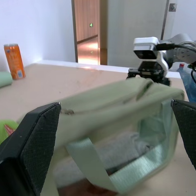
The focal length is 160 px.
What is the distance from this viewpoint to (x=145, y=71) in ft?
1.217

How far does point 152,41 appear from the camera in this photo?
0.320 meters

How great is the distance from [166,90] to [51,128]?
0.197 metres

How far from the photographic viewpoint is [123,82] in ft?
0.872

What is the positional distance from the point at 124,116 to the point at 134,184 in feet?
0.427

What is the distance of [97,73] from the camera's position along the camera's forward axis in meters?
0.773

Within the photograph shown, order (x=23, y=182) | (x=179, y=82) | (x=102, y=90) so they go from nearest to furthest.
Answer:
(x=23, y=182) < (x=102, y=90) < (x=179, y=82)

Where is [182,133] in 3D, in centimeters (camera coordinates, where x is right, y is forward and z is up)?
(4.8, 8.9, -2.0)

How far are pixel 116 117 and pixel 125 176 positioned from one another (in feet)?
0.382

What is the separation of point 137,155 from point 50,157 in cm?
22.9

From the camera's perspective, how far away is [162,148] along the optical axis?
272 mm

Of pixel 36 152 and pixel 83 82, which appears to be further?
pixel 83 82

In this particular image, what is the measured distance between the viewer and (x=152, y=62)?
0.359m

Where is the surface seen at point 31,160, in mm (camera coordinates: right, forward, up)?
(-26, 64, -25)

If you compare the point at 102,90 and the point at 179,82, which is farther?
the point at 179,82

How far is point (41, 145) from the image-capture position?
7.3 cm

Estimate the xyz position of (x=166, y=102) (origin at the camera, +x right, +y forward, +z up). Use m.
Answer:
(0.099, 0.228, -0.007)

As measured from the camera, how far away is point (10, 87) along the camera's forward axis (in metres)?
0.628

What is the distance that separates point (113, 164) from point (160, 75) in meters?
0.220

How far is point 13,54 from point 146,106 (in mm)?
644

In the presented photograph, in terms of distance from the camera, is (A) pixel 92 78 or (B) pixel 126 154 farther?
(A) pixel 92 78

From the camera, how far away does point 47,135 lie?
0.261 ft

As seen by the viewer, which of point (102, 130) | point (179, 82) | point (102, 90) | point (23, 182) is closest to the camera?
point (23, 182)
